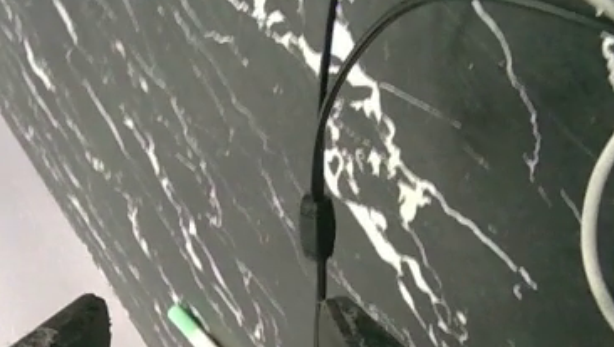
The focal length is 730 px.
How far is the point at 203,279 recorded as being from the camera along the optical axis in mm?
470

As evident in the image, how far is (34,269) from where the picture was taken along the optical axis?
0.769m

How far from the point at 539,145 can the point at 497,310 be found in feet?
0.224

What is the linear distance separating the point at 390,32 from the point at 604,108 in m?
0.063

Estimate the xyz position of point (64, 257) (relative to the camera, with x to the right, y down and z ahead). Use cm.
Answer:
(-27.0, 9.3, 78.5)

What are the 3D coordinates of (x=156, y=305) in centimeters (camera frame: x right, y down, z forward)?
(-13.3, 11.7, 62.9)

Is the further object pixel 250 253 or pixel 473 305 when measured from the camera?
pixel 250 253

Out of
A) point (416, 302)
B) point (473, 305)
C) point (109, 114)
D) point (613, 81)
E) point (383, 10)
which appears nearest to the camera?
point (613, 81)

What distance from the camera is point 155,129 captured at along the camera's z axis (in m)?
0.396

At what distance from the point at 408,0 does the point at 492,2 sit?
25 mm

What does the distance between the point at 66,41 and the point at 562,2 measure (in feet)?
1.143

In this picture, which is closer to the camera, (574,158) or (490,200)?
(574,158)

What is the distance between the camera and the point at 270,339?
0.422 meters

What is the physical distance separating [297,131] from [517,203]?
97 millimetres

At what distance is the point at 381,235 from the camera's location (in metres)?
0.261

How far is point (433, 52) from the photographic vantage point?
0.193 metres

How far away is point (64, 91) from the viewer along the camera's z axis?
505 millimetres

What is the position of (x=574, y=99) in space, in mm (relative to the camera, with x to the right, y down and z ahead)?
(58, -16, 165)

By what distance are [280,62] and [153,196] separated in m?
0.231

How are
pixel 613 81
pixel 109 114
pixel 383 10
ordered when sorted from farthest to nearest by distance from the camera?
pixel 109 114, pixel 383 10, pixel 613 81

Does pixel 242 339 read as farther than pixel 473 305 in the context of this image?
Yes

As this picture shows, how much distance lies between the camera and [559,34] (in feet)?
0.526

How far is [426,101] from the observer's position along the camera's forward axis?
0.205 meters
